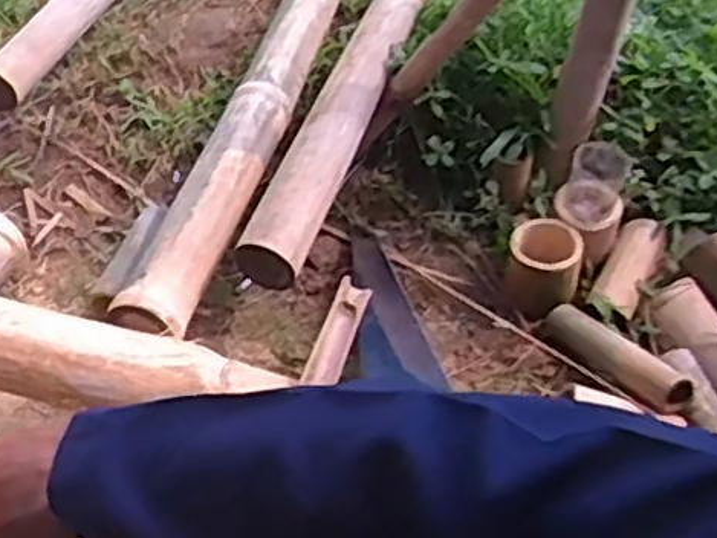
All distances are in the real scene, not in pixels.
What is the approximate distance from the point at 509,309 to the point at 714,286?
21.7 cm

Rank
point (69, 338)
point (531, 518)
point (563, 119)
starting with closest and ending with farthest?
1. point (531, 518)
2. point (69, 338)
3. point (563, 119)

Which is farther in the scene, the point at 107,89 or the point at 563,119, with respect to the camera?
the point at 107,89

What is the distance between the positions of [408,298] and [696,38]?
19.01 inches

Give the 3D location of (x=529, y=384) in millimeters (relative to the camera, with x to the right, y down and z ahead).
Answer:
(186, 127, 1061)

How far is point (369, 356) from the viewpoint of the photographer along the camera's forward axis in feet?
3.158

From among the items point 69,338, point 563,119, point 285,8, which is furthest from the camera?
point 285,8

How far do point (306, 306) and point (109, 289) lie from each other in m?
0.240

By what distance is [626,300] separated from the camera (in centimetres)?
109.2

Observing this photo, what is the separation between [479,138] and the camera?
122.0 centimetres

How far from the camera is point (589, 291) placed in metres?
1.108

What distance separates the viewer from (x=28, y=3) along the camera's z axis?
1.445 meters

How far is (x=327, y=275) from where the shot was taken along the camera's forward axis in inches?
45.29

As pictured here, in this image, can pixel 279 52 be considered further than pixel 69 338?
Yes

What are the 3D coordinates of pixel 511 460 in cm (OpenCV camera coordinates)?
(5.2, 6.6, 33.1)

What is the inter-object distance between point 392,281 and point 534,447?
791mm

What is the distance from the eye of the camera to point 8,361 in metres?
0.847

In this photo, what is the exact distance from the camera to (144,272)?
987mm

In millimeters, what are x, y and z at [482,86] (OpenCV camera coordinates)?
(165, -249, 1273)

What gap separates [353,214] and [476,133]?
190 millimetres

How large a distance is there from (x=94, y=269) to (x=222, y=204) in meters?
0.217

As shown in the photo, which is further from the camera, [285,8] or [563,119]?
[285,8]

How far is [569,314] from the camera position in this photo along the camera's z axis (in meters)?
1.069
